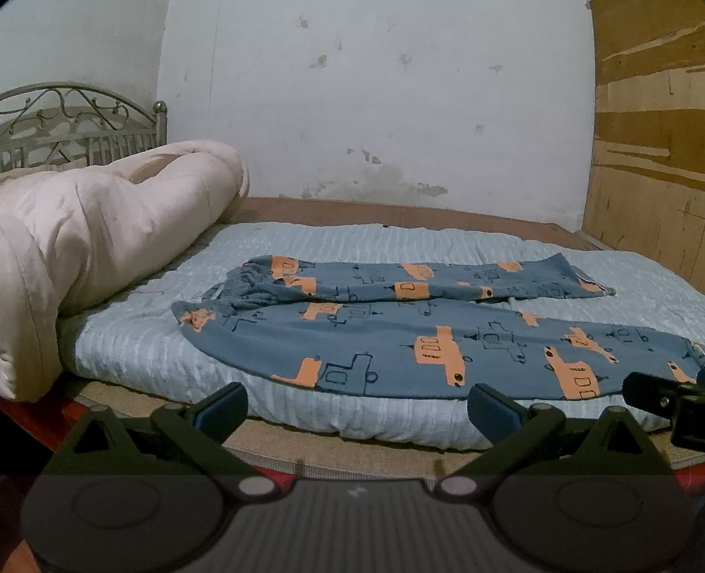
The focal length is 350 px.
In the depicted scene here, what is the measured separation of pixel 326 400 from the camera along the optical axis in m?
0.251

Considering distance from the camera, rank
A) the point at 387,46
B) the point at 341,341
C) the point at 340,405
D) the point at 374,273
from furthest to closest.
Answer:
the point at 387,46
the point at 374,273
the point at 341,341
the point at 340,405

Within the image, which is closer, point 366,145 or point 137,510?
point 137,510

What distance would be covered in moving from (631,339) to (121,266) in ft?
2.232

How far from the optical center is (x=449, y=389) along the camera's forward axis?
0.809ft

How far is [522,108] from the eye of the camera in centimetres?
133.5

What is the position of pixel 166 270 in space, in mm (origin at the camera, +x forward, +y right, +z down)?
(531, -320, -31)

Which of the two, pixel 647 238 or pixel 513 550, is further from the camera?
pixel 647 238

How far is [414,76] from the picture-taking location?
1.373 meters

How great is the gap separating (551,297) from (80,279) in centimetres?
65.0

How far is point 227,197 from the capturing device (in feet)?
2.836

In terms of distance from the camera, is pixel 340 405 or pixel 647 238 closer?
pixel 340 405

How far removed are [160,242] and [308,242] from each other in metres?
0.293

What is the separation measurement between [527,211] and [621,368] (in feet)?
4.801

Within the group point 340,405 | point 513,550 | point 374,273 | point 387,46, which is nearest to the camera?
point 513,550

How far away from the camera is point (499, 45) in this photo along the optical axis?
1.237 metres

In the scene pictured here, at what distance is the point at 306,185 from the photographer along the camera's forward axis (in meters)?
1.643

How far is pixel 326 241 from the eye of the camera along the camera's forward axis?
692 mm

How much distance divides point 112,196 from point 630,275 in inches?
40.12

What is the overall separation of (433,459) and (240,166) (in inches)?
39.25

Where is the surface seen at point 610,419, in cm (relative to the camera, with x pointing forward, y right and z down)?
(7.2, 7.3, 3.7)

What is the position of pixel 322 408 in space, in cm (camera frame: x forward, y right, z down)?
(25.2, -2.3, 9.3)

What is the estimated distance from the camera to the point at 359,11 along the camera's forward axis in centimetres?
127.8
